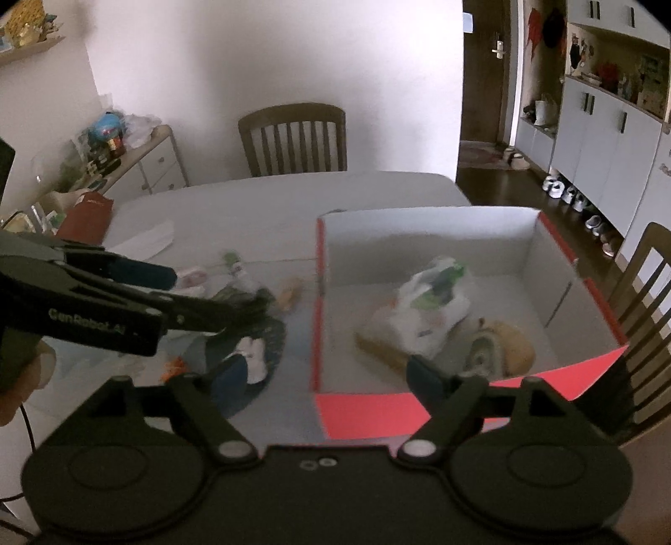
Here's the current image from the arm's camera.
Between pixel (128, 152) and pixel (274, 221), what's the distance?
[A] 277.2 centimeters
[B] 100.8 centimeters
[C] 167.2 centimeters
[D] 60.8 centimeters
B
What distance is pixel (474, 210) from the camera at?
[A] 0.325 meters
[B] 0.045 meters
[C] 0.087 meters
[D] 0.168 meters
A
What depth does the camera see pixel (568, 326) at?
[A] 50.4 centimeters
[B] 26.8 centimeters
B
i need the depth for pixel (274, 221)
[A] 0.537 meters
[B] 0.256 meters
A
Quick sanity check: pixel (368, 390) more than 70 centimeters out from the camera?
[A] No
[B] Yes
A
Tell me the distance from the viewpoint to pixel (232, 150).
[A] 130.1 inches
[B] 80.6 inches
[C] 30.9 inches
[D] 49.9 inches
D
